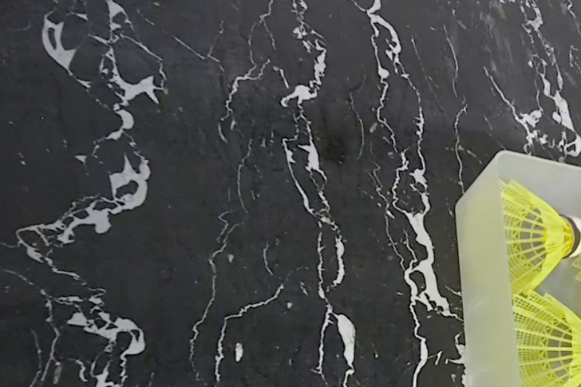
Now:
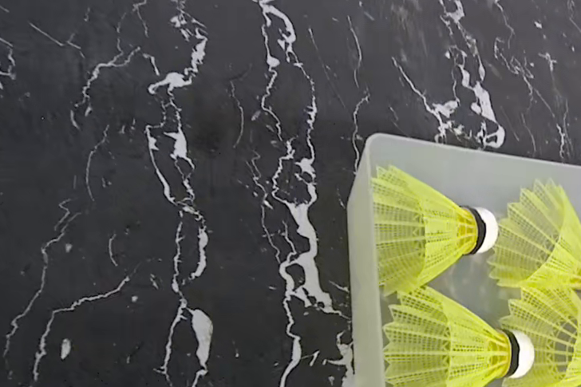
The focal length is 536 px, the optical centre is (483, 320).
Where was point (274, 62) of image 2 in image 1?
[384, 73]
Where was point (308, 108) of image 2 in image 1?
[416, 119]
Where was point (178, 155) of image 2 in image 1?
[312, 168]
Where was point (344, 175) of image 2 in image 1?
[451, 186]
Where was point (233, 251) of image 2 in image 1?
[365, 259]
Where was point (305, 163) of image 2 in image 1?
[418, 173]
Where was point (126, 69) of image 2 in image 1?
[260, 82]
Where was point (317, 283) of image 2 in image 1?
[435, 288]
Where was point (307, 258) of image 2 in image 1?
[426, 265]
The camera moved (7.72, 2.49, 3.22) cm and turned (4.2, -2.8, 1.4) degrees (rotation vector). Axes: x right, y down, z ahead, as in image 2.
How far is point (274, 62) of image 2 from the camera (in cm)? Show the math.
Same point in image 1: (384, 73)
Lens distortion: small, but non-square pixels can throw off triangulation
Depth ≈ 32.5 cm
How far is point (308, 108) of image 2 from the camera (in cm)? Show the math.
Same point in image 1: (416, 119)
Lens distortion: small, but non-square pixels can throw off triangulation
Depth ≈ 32.4 cm
